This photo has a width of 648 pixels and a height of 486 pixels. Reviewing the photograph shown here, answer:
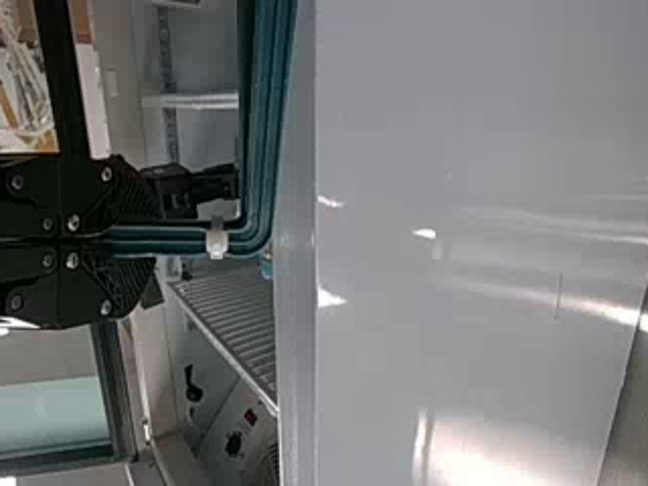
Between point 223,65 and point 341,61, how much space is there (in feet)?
1.74

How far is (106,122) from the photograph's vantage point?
0.60 meters

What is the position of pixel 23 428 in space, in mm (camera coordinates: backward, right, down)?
(-744, -534, 330)

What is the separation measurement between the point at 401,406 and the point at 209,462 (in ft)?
2.00

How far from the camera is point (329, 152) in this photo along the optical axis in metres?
0.21

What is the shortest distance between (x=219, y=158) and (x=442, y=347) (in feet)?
1.69

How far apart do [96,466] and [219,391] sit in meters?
0.26

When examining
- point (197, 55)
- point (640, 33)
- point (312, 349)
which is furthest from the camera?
point (197, 55)

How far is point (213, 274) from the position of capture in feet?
2.35

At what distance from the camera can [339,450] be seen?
27.2cm

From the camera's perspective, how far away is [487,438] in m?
0.38

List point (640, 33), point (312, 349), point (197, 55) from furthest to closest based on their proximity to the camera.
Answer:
point (197, 55), point (640, 33), point (312, 349)

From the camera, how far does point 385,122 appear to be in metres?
0.22

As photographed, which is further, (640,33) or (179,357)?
(179,357)

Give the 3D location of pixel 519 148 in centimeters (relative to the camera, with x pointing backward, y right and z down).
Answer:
(-29.3, 12.7, -6.2)

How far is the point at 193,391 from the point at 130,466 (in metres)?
0.18

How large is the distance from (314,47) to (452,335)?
21.1 cm

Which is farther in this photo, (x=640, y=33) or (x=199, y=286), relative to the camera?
(x=199, y=286)

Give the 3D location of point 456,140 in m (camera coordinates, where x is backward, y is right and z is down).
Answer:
(-0.255, 0.075, -0.059)

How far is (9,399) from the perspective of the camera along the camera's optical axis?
72.3 cm

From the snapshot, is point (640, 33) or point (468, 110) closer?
point (468, 110)

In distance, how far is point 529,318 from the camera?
36.6 centimetres

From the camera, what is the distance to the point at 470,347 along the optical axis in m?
0.33
